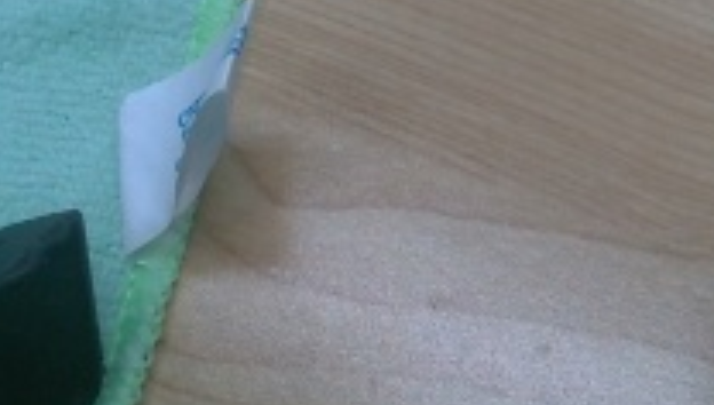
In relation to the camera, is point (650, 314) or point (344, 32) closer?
point (650, 314)

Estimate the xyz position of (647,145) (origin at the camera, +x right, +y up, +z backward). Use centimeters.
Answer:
(4.4, 0.9, -11.1)

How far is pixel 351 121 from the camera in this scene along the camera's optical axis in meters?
0.115

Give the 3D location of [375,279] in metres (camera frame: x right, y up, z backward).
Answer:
(0.003, -0.011, -0.104)

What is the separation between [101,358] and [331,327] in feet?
0.097

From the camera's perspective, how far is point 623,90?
11.5 centimetres

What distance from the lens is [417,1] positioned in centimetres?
12.4

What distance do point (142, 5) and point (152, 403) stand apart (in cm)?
6.6

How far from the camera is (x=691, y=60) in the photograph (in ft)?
0.385

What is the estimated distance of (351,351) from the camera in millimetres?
100

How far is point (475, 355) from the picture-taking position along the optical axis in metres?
0.100

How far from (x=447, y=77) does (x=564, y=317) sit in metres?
0.042

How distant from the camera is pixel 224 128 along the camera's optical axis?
0.114 metres

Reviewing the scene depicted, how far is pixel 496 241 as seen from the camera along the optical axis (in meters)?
0.106

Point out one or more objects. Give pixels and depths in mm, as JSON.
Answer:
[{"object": "small white label", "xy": [176, 142], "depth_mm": 109}]

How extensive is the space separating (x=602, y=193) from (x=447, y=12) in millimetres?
40
